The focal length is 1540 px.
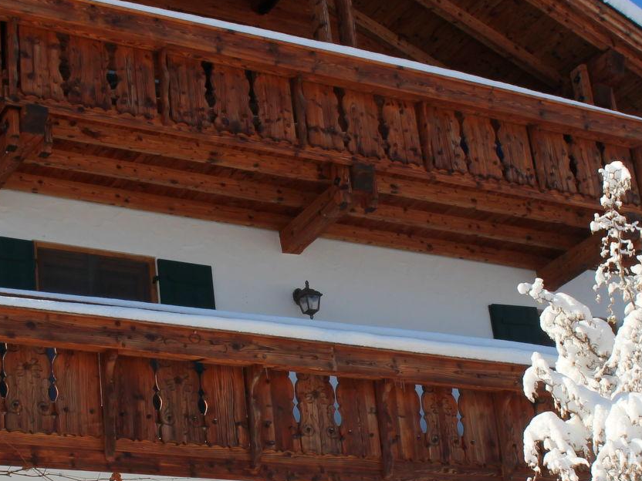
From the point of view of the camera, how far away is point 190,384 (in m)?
11.2

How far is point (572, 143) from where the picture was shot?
1531 cm

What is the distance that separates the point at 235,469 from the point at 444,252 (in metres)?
5.29

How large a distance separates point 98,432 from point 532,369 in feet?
10.1

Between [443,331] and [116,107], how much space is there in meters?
4.45

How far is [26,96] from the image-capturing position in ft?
39.9

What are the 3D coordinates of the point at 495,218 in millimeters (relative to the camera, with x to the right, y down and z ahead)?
(1764, -219, 15547)

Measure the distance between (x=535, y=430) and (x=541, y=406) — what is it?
370cm

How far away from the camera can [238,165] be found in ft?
44.4

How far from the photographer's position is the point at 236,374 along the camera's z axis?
37.5 ft

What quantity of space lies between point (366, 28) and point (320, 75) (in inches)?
127

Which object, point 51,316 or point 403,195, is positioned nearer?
point 51,316

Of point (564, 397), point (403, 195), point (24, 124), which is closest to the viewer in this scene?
point (564, 397)

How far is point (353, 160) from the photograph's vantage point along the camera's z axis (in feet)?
44.8

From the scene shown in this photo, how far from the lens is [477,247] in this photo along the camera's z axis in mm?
15934

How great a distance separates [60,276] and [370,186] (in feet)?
9.41

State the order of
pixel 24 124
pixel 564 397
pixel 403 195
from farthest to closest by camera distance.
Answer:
1. pixel 403 195
2. pixel 24 124
3. pixel 564 397

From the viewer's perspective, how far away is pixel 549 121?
49.2 ft

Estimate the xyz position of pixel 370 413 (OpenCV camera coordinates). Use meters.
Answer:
(0.39, 1.35, 11.88)

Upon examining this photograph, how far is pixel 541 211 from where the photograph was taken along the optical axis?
49.7 feet

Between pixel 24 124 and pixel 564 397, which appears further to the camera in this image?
pixel 24 124

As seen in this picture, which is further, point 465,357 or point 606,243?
point 465,357

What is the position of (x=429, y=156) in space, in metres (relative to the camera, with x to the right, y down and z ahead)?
(0.99, -0.77, 14.16)
